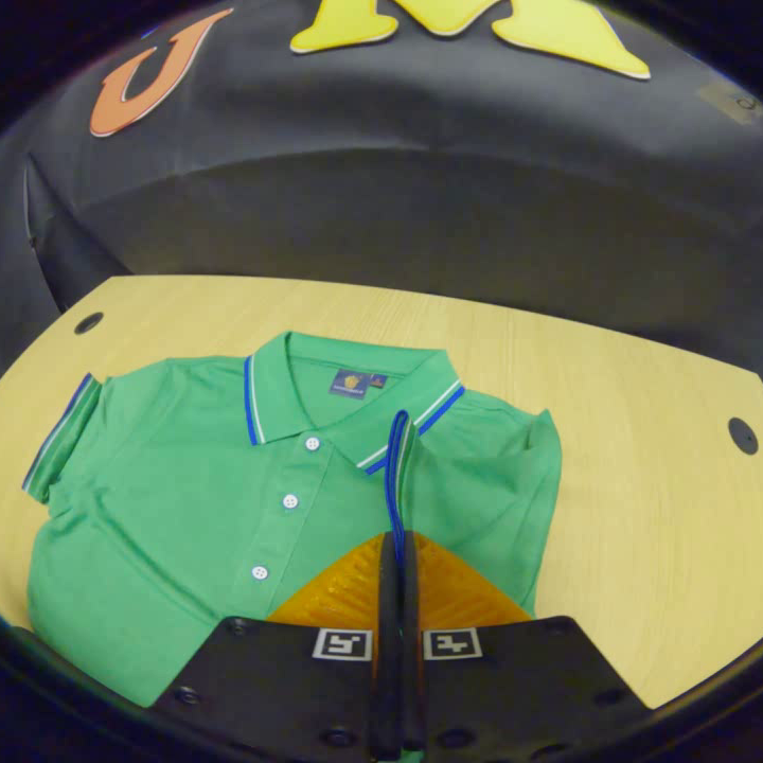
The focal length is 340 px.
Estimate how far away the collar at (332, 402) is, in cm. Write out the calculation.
Real size ≈ 14.9 cm
Edges: (245, 391), (441, 416)
Size in the image = sqrt((441 - 245)^2 + (416 - 391)^2) = 198 px
Depth = focal length * real size / size in the image = 340 * 14.9 / 198 = 25.6 cm
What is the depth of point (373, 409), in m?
0.243
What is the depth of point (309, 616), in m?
0.077
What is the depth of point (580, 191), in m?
0.225
